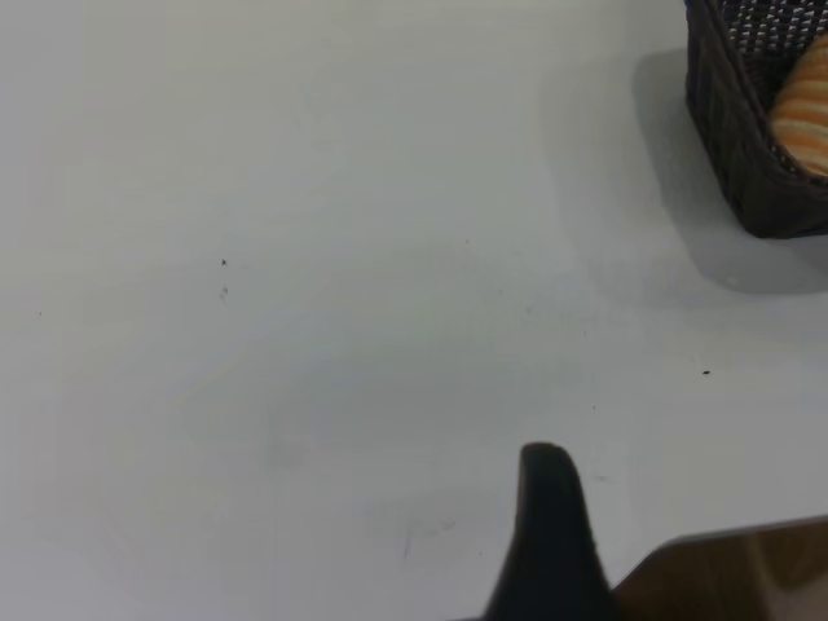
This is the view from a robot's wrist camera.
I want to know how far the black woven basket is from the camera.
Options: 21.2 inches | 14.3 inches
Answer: 21.2 inches
